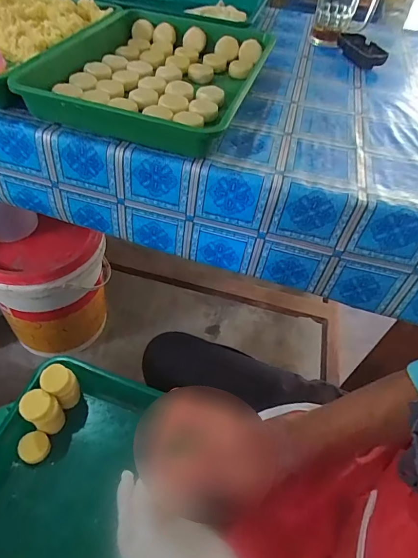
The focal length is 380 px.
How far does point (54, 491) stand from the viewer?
18.22 inches

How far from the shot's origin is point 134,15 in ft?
2.127

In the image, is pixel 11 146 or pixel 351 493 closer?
pixel 351 493

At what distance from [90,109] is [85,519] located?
48.2 centimetres

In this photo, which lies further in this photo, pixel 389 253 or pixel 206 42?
pixel 206 42

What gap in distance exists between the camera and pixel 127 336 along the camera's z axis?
1129 mm

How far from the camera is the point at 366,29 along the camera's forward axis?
0.717 m

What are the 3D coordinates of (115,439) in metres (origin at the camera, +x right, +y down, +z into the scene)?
(-0.127, 0.216, 0.508)

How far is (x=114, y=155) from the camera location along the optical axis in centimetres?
45.2

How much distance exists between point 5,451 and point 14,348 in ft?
2.060

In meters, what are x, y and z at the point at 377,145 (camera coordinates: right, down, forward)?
(0.219, -0.175, 0.512)

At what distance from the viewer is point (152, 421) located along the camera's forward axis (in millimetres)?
347

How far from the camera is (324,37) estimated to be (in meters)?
0.726

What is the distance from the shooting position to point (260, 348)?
1.182m

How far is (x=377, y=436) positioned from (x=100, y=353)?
872mm

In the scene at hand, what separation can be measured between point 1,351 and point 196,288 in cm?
56.5

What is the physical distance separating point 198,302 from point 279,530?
0.825 metres

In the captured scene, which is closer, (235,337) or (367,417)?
(367,417)

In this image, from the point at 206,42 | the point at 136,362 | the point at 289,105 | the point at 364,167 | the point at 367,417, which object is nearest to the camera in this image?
the point at 367,417

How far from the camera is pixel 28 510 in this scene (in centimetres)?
44.5

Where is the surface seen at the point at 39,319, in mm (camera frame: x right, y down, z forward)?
(-415, 100, 904)

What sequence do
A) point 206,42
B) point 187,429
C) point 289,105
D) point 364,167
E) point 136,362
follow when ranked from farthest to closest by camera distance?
point 136,362 → point 206,42 → point 289,105 → point 364,167 → point 187,429

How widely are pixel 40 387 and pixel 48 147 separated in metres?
0.304
